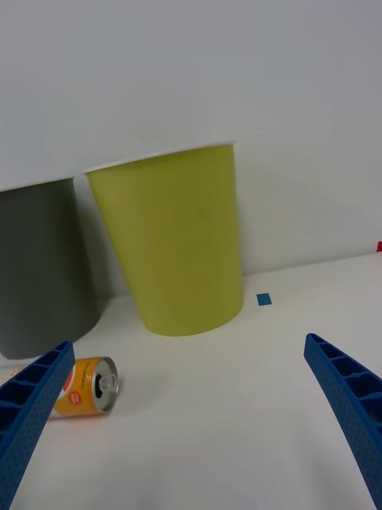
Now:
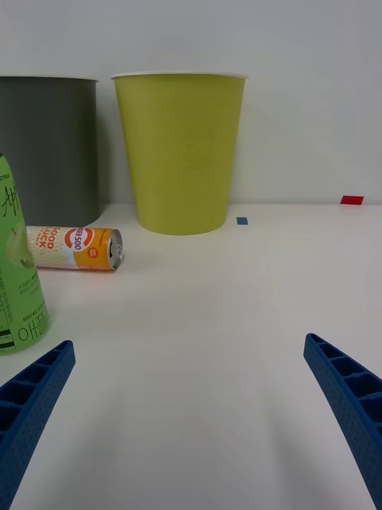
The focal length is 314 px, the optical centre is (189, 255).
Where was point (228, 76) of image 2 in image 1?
[212, 147]
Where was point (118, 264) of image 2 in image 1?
[113, 401]
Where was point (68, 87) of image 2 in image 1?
[38, 193]
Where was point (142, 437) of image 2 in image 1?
out of view
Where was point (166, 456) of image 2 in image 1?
out of view
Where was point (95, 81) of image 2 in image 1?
[72, 178]
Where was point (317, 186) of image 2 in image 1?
[344, 238]
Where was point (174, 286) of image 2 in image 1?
[186, 432]
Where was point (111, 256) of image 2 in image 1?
[100, 395]
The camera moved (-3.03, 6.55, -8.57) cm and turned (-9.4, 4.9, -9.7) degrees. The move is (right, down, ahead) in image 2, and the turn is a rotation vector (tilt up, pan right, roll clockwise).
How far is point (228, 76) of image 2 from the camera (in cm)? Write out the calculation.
Same point in image 1: (212, 147)
Lens distortion: small
With the camera's turn undone = (212, 147) rotated by (9.4, -4.9, 9.7) degrees = (209, 90)
Disparity in x = 209 - 228 = -19 px
Pixels from centre = 209 - 189 = 20 px
Depth = (focal length * move right - pixels from centre * move ahead) / disparity = (314 * (-3.03) - 20 * (-8.57)) / (-19) = (-951.42 - (-171.4)) / (-19) = -780.02 / (-19) = 41.1 cm
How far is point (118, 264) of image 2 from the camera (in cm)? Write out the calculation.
Same point in image 1: (113, 401)
Lens distortion: small
With the camera's turn undone = (113, 401) rotated by (9.4, -4.9, 9.7) degrees = (70, 329)
Disparity in y = 329 - 264 = 65 px
Pixels from centre = 329 - 255 = 74 px
Depth = (focal length * move down - pixels from centre * move ahead) / disparity = (314 * 6.55 - 74 * (-8.57)) / 65 = (2056.7 - (-634.18)) / 65 = 2690.88 / 65 = 41.4 cm
